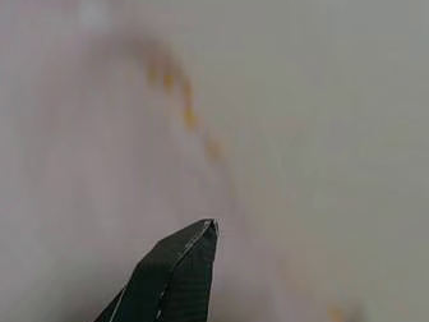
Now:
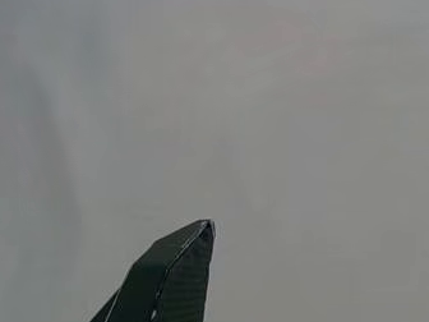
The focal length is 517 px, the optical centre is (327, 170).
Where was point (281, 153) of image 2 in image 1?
[311, 46]
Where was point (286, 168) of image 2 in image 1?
[317, 63]
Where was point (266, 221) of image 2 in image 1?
[299, 120]
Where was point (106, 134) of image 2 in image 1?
[132, 8]
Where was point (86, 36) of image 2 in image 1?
out of view
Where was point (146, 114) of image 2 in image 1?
out of view
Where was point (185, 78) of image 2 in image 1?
out of view
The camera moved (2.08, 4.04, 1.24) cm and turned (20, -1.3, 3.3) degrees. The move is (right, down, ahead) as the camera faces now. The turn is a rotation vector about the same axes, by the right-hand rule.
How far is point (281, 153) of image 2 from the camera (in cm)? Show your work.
Same point in image 1: (311, 46)
Lens distortion: small
With the camera's turn undone = (311, 46) rotated by (-20, 1.3, -3.3) degrees = (321, 230)
Shift in y = 230 - 153 = 77 px
Pixels from centre = 230 - 170 = 60 px
Depth = (focal length * move down - pixels from centre * move ahead) / shift = (517 * 4.04 - 60 * 1.24) / 77 = (2088.68 - 74.4) / 77 = 2014.28 / 77 = 26.2 cm
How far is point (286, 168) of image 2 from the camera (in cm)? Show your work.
Same point in image 1: (317, 63)
Lens distortion: small
With the camera's turn undone = (317, 63) rotated by (-20, 1.3, -3.3) degrees = (328, 246)
Shift in y = 246 - 168 = 78 px
Pixels from centre = 246 - 170 = 76 px
Depth = (focal length * move down - pixels from centre * move ahead) / shift = (517 * 4.04 - 76 * 1.24) / 78 = (2088.68 - 94.24) / 78 = 1994.44 / 78 = 25.6 cm
